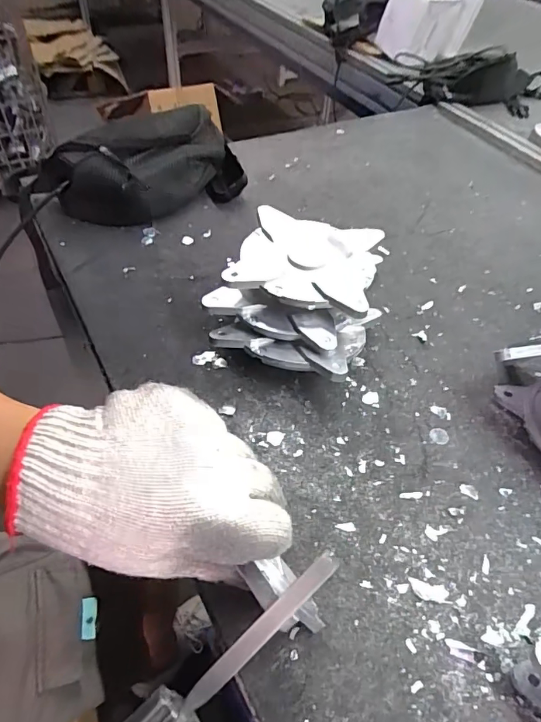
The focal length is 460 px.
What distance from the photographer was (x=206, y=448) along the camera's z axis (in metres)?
0.22

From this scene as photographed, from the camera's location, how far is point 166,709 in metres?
0.18

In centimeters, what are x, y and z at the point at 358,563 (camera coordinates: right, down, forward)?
(7.0, 16.3, 35.2)

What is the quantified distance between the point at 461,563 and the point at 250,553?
0.23m

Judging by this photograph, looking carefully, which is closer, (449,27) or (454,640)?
(454,640)

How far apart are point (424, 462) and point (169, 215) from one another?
18.52 inches

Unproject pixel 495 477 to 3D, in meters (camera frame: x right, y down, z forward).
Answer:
(0.205, 0.108, 0.413)

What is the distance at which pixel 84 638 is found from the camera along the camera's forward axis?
1.456 feet

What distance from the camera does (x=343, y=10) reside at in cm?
119.3

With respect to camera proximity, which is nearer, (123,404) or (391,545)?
(123,404)

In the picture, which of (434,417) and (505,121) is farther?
(505,121)

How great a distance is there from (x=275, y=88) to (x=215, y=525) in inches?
111.32

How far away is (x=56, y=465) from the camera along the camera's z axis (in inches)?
8.52

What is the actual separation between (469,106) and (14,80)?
1577 mm

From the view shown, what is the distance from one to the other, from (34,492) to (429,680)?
28.7 cm

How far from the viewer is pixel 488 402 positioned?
472 millimetres

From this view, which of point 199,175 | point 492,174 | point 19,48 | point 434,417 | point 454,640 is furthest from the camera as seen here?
point 19,48

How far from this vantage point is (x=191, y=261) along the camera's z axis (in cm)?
60.8

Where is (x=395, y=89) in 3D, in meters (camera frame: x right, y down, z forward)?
(0.246, -0.524, 1.001)

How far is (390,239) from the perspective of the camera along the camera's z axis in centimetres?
65.9

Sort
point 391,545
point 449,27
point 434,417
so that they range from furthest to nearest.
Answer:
point 449,27, point 434,417, point 391,545

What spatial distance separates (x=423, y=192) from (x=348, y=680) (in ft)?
2.17

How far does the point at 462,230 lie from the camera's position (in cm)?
67.7
